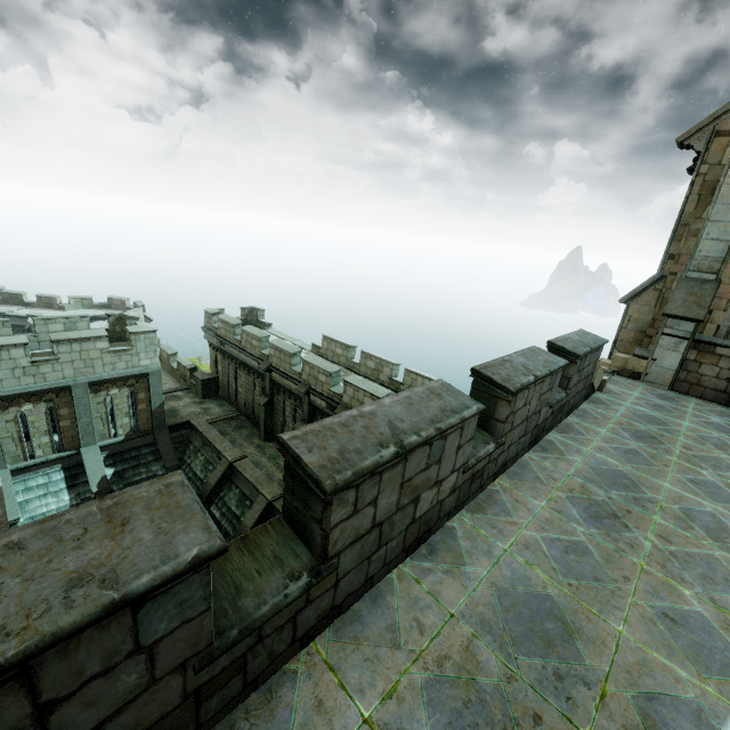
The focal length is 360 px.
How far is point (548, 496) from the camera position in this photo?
542cm

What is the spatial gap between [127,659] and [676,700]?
4.19 metres

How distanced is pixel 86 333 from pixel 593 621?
66.0 feet

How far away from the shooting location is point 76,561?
5.84 feet

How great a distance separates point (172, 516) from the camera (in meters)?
2.11

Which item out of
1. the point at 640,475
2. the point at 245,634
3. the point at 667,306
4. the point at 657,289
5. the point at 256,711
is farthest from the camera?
the point at 657,289

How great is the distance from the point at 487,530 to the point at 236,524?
15.3m

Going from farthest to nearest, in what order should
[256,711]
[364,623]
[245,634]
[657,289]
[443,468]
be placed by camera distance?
[657,289] > [443,468] > [364,623] > [256,711] > [245,634]

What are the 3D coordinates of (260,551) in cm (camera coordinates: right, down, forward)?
(-83, 149, 292)

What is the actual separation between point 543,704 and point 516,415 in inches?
127

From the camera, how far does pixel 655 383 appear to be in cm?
1112

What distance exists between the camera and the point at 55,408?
651 inches

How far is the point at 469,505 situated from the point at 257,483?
548 inches

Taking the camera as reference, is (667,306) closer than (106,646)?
No

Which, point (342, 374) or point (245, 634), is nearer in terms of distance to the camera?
point (245, 634)

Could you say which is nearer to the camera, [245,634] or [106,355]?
[245,634]

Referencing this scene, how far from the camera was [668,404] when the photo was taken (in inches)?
384

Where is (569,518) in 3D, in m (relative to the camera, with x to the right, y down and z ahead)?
(2.82, 2.11, 5.02)

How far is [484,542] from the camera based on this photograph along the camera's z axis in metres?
4.43

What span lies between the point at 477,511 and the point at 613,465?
325 cm

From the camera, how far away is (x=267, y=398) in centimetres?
2052

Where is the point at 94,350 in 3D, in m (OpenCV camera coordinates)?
(-12.44, -0.65, 16.77)

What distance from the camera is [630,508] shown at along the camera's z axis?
17.7ft
